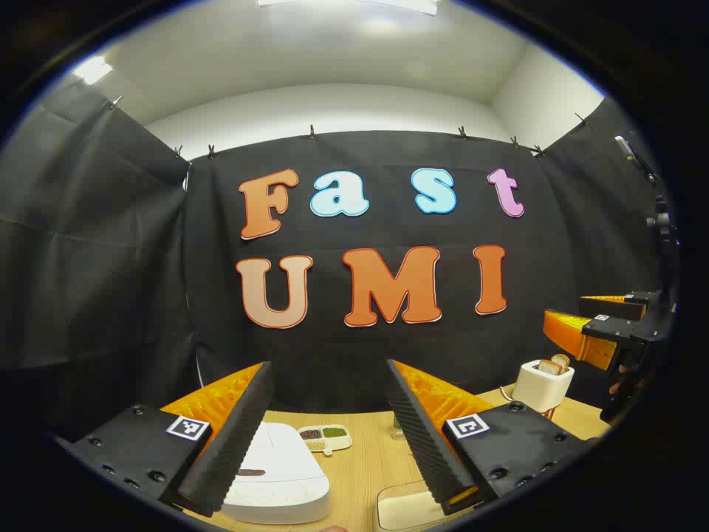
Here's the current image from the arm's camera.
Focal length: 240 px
**Is it more than 14 inches from the camera to the spot at pixel column 472, row 230? Answer yes or no.**
Yes

**Is it more than 60 inches from the camera to the spot at pixel column 447, row 379? Answer yes or no.**
No

**Is it more than 100 inches from the camera to the spot at pixel column 354, row 127? Answer yes or no.**
No

**Is it more than 80 inches from the camera to the spot at pixel column 376, row 327? Answer yes or no.**
No

**Is it more than 29 inches from the camera to the spot at pixel column 234, row 144? Answer yes or no.**
Yes

**Is it more than 14 inches from the camera to the spot at pixel column 168, row 154? Answer yes or no.**
Yes

**Estimate the true distance between the spot at pixel column 354, row 127 and the spot at pixel column 376, row 327. Reply in plain English.**
approx 48.2 inches

